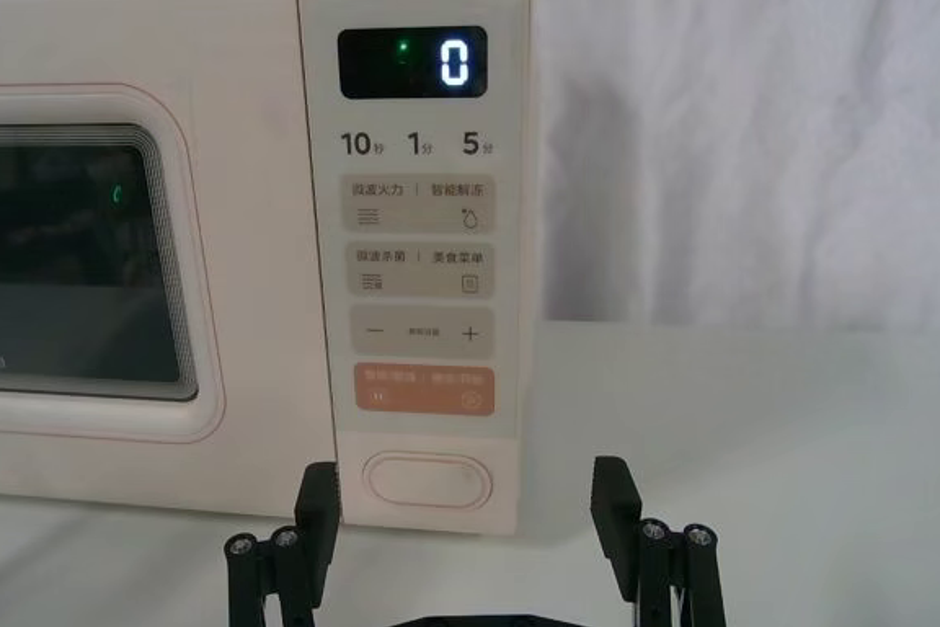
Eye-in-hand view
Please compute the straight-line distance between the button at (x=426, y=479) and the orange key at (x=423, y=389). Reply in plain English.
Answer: The estimated distance from the orange key at (x=423, y=389) to the button at (x=426, y=479) is 4.6 centimeters.
